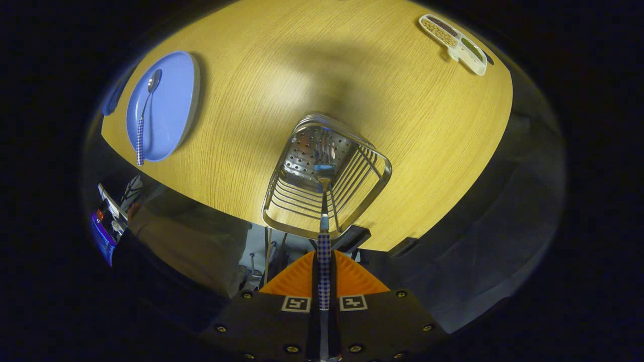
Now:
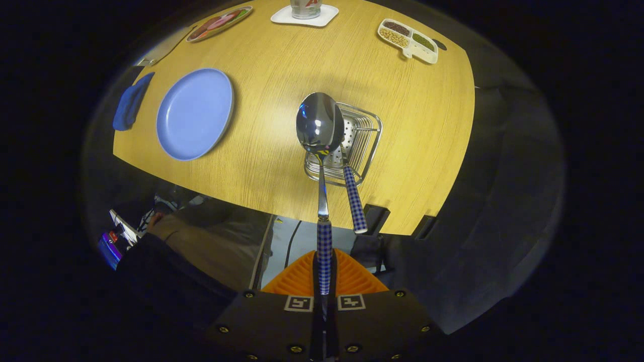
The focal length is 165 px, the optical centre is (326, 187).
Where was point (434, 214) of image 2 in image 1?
[418, 237]
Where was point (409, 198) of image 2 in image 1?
[396, 222]
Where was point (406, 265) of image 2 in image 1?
[378, 263]
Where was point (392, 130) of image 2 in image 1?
[401, 149]
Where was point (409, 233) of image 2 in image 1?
[387, 250]
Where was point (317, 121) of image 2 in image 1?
moved
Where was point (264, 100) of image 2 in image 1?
[235, 87]
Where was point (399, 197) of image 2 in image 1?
[386, 220]
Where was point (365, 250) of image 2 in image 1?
hidden
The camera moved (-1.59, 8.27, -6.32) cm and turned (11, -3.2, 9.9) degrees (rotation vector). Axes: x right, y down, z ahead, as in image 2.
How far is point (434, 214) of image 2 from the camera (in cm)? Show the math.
Match in image 1: (418, 237)
Lens distortion: too large to triangulate
Depth ≈ 39.0 cm
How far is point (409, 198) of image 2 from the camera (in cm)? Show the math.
Match in image 1: (396, 222)
Lens distortion: too large to triangulate
Depth ≈ 35.1 cm
